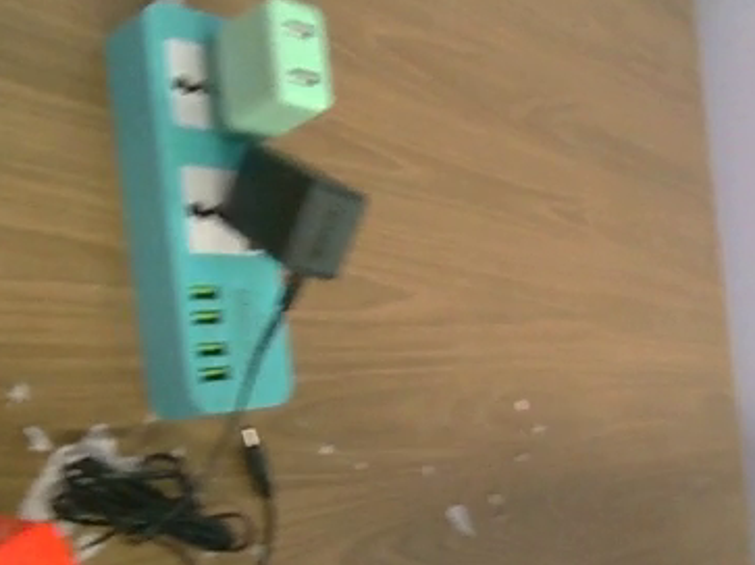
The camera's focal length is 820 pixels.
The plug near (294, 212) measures 33mm across.
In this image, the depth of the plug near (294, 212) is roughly 282mm.
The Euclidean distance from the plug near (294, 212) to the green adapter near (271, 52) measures 60mm.
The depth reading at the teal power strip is 312mm.
